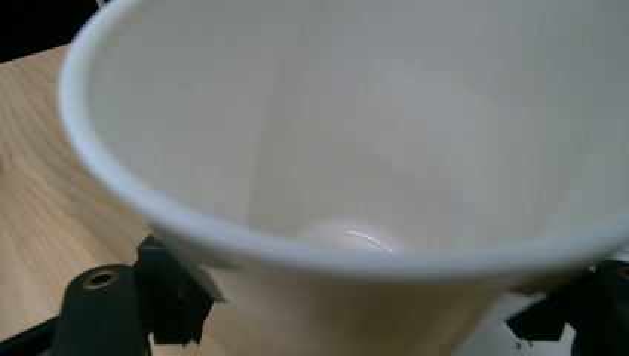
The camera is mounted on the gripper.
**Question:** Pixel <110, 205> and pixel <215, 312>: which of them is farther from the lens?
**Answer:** Pixel <110, 205>

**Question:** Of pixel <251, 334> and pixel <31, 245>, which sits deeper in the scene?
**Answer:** Pixel <31, 245>

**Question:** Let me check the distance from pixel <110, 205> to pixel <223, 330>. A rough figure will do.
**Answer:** 13 centimeters

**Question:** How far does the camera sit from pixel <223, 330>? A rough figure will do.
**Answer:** 17 centimeters

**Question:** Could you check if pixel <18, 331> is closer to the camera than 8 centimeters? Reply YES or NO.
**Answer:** NO

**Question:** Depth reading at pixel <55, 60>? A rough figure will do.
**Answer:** 38 centimeters

